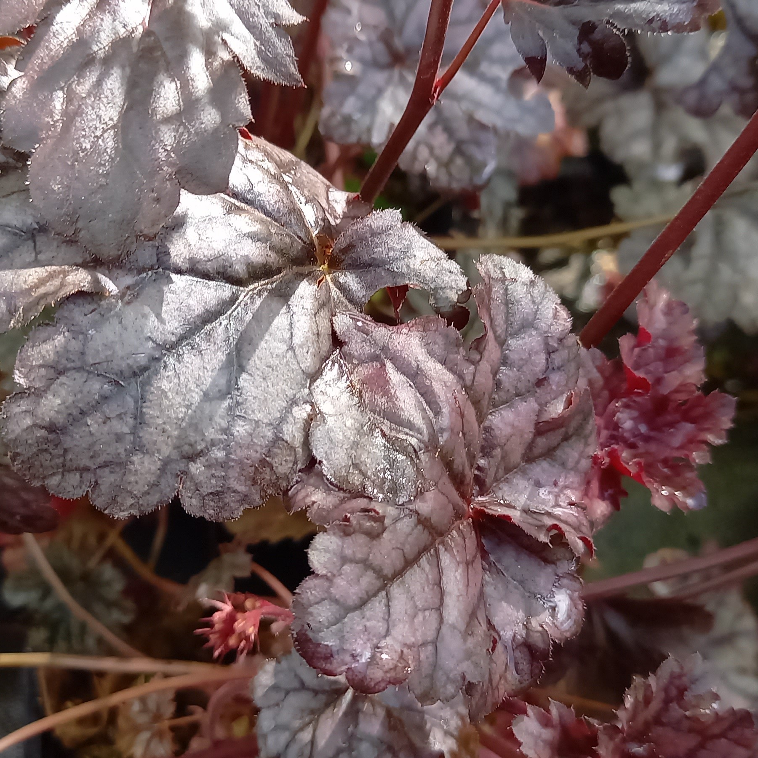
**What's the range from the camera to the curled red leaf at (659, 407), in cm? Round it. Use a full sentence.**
The camera sees the curled red leaf at (659, 407) at a depth of 20 cm.

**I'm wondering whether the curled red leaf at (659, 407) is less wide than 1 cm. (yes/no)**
no

